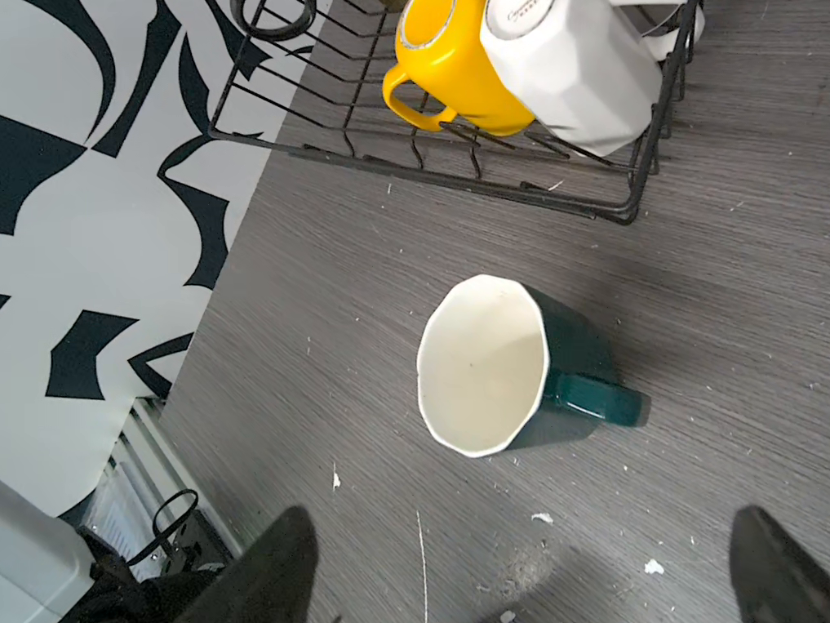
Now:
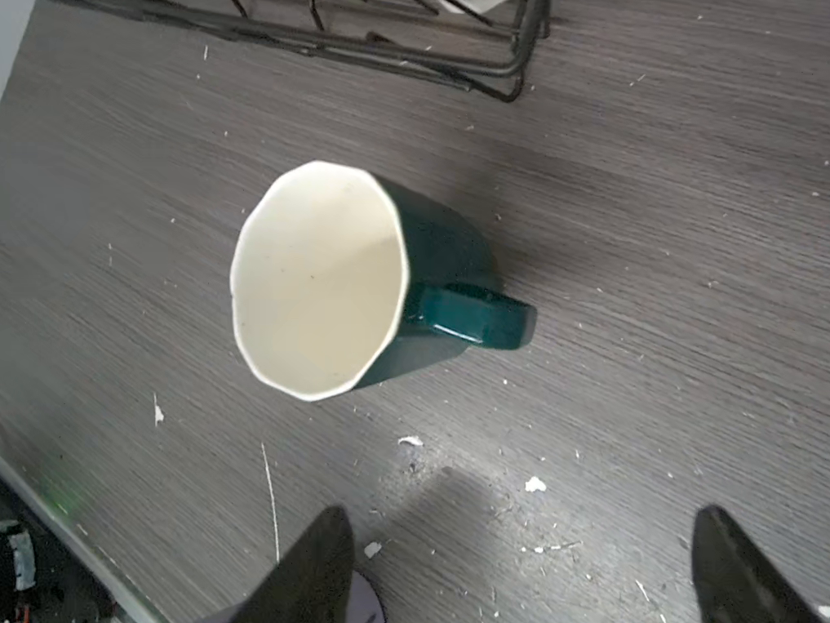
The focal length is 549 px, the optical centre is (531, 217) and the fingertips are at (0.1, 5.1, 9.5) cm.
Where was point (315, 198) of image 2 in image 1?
[478, 303]
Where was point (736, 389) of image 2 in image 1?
out of view
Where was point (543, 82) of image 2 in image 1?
[655, 209]
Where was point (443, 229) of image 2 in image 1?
[576, 328]
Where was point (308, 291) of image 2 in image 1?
[470, 375]
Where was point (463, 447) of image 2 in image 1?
[588, 526]
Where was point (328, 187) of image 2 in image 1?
[488, 294]
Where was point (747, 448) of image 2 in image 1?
out of view
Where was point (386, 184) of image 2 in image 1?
[532, 293]
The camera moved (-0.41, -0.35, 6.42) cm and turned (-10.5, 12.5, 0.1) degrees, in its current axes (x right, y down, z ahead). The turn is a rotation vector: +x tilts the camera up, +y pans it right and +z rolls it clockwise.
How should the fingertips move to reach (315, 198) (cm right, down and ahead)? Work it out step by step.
In image 1: (478, 303)
Lens distortion: small
Corrected for the turn = (478, 303) rotated by (10.5, -12.5, -0.1) degrees = (354, 203)
Disparity in x = 354 - 315 = 39 px
Pixels from centre = 354 - 531 = -177 px
Depth = (focal length × move right - pixels from centre × move ahead) / disparity = (549 × (-0.41) - (-177) × 6.42) / 39 = (-225.09 - (-1136.34)) / 39 = 911.25 / 39 = 23.4 cm
Right of the camera = (x - centre x) × depth / focal length = (315 - 531) × 23.4 / 549 = -9.2 cm
Down from the camera = (y - centre y) × depth / focal length = (198 - 217) × 23.4 / 549 = -0.8 cm
Offset = (right, down, depth) - fingertips = (-9.2, -0.8, 23.4) - (0.1, 5.1, 9.5) = (-9.3, -5.9, 13.9) cm
Would closing now pinch that exact spot? no
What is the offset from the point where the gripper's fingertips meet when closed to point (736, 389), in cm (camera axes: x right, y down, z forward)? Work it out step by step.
In image 1: out of view, so can't triangulate
Depth ≈ 25.1 cm
Right of the camera ≈ 9.4 cm
Down from the camera ≈ 7.3 cm
Offset = (right, down, depth) - fingertips = (9.4, 7.3, 25.1) - (0.1, 5.1, 9.5) = (9.3, 2.2, 15.6) cm
Would closing now pinch that exact spot? no
